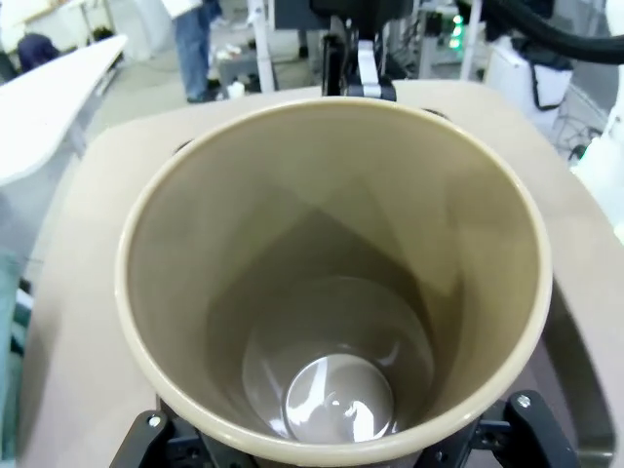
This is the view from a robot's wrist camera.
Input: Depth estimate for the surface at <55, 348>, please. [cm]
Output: Around 22.6 cm.
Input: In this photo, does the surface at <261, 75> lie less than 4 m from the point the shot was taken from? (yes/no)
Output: Yes.
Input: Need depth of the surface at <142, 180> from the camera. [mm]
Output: Somewhere near 344 mm.
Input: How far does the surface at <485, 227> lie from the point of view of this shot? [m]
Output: Estimated at 0.098 m.
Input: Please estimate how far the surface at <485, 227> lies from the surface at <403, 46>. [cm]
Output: The distance is about 236.3 cm.
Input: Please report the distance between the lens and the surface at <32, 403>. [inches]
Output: That's 7.7 in.
